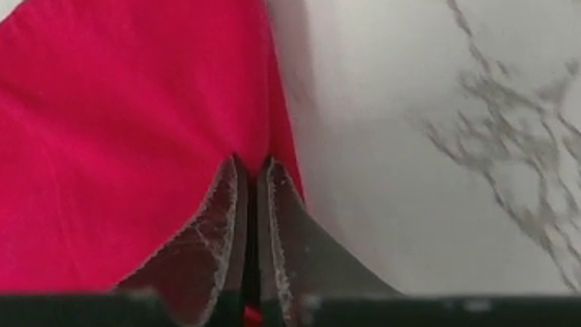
1. How much left-right adjustment before the fingers are lined up with the crimson cloth located at (x=64, y=144)? I need it in centimetres.
left 5.4
2. Find the distance between the crimson cloth located at (x=64, y=144) and the camera. I need it in centimetres. Number only.
18.1
